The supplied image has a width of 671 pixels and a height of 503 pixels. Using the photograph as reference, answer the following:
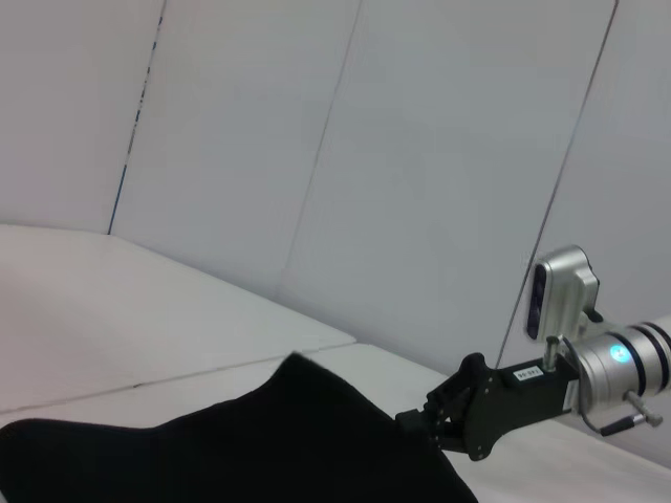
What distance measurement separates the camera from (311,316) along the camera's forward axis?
1.037 metres

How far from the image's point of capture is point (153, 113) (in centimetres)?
115.8

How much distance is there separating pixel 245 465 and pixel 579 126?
0.656m

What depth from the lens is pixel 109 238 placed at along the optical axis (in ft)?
3.833

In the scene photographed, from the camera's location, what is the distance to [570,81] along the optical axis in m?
0.872

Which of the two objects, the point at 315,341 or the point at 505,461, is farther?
the point at 315,341

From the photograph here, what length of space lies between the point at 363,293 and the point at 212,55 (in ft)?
1.615

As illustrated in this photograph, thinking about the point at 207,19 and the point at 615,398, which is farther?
the point at 207,19

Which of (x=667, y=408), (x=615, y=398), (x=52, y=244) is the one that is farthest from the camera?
(x=52, y=244)

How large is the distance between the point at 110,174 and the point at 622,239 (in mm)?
848

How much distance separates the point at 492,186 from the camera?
91.3 centimetres

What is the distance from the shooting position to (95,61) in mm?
1069

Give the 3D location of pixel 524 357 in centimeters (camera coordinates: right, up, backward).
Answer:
(27.4, -14.2, -89.5)

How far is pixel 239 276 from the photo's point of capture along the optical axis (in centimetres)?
109.4

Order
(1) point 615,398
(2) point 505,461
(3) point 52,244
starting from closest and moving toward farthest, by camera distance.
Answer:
(1) point 615,398, (2) point 505,461, (3) point 52,244

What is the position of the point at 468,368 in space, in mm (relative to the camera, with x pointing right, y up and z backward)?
(114, -92, -520)

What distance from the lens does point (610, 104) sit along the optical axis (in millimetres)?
851

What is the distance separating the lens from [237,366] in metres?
0.698

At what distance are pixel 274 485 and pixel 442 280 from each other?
556mm

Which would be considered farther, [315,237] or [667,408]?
[315,237]

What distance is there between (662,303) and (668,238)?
0.083 m

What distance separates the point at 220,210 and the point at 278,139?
0.526 feet

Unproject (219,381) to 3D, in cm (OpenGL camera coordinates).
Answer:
(-10.8, -12.5, -63.4)
